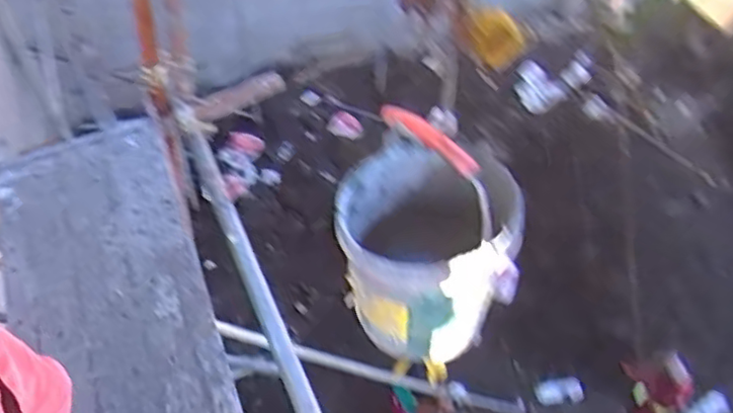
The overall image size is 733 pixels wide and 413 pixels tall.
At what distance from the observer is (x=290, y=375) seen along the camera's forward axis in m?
1.318

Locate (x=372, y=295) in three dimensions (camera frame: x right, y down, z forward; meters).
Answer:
(0.010, 0.153, 1.124)

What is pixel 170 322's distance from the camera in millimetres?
1291

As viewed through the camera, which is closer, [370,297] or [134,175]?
[370,297]

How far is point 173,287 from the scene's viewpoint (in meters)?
1.324

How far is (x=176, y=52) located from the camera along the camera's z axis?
155.3cm

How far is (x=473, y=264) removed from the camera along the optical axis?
101.1 centimetres

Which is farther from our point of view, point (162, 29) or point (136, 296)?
point (162, 29)

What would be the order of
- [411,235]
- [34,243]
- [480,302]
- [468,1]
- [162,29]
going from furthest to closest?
[162,29], [34,243], [411,235], [480,302], [468,1]

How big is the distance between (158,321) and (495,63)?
0.876 m

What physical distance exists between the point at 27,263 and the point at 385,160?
793 mm

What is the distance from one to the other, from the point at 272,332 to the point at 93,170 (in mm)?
559

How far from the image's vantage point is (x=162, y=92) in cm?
160.3

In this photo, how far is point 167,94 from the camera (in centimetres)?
159.8

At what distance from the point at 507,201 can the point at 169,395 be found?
72.4 cm

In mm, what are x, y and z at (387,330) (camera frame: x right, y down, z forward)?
(37, 222, 1167)

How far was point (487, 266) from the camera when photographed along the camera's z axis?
1028 mm

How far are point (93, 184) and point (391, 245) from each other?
706 millimetres

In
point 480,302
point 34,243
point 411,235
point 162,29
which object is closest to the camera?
point 480,302

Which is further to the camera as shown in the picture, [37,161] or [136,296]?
[37,161]

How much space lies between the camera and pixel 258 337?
102.37 inches

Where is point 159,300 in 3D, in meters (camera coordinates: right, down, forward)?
(-0.417, 0.189, 1.312)

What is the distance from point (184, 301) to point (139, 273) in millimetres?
124
